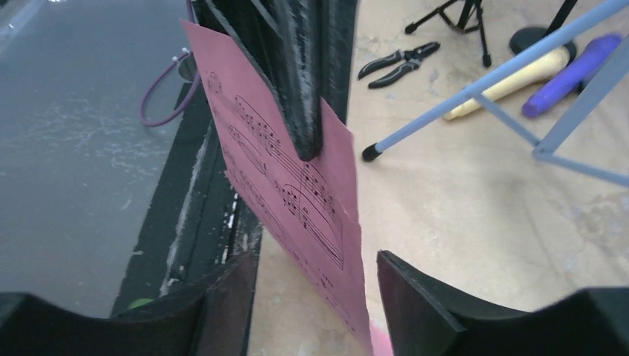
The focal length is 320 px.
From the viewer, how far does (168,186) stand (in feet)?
1.411

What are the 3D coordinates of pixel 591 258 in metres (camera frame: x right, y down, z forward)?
(0.313, 0.089, 0.367)

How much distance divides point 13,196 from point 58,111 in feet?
0.527

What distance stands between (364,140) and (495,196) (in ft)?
0.623

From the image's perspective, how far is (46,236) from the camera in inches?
15.49

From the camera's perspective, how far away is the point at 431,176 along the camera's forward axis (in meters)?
0.437

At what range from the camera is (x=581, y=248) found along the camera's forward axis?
37.4 centimetres

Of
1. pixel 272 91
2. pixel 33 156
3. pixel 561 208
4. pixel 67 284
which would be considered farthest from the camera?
pixel 33 156

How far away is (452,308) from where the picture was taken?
0.246 feet

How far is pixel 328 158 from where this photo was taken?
10.1cm

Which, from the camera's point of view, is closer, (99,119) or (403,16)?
(99,119)

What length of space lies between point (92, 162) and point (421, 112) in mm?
495

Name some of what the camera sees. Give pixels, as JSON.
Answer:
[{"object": "page", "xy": [297, 200]}]

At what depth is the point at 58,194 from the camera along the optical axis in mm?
427

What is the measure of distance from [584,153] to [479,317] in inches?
20.58

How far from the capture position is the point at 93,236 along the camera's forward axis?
0.392 metres

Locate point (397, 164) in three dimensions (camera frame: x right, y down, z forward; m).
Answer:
(0.108, -0.024, 0.450)

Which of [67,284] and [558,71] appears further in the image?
[558,71]
